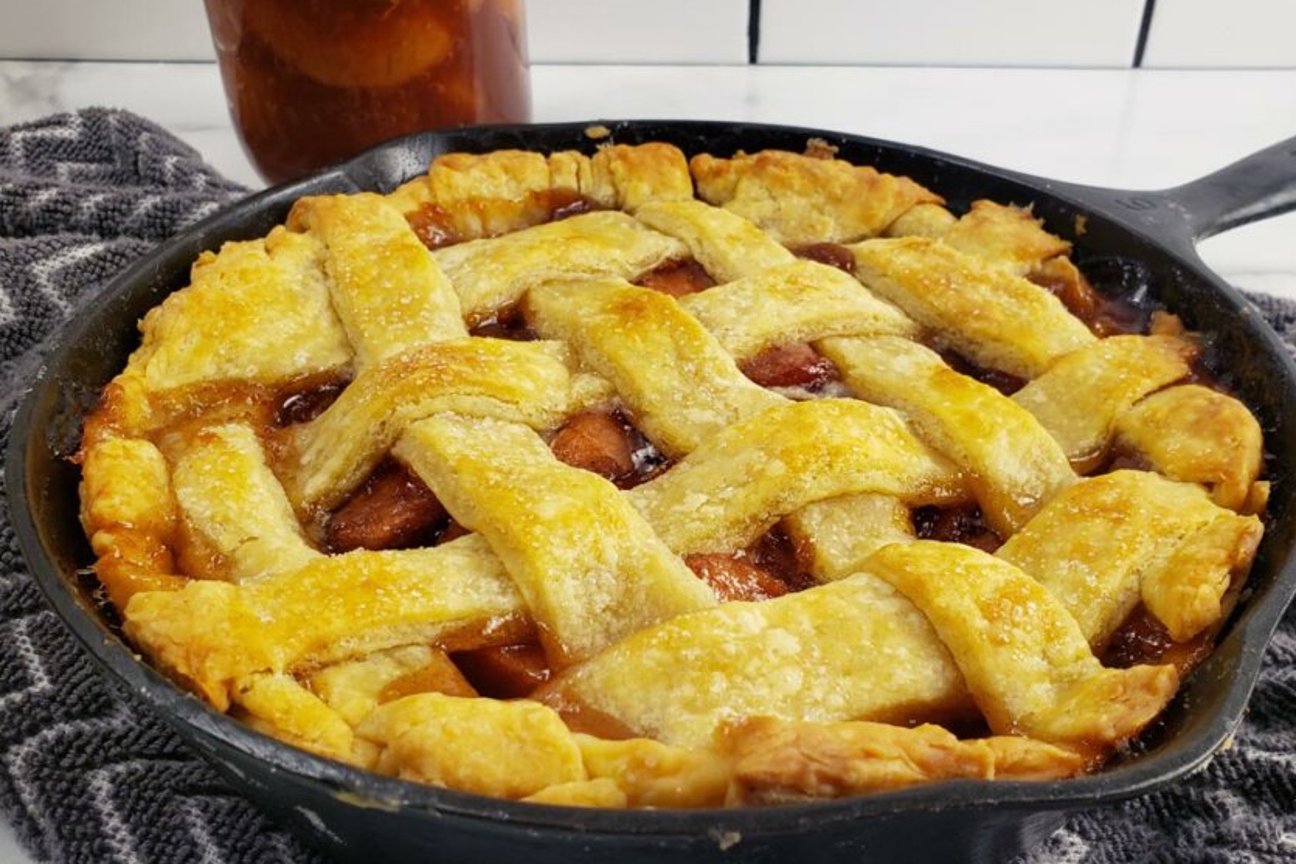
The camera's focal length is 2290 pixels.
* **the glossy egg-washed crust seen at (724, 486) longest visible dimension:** 25.6 centimetres
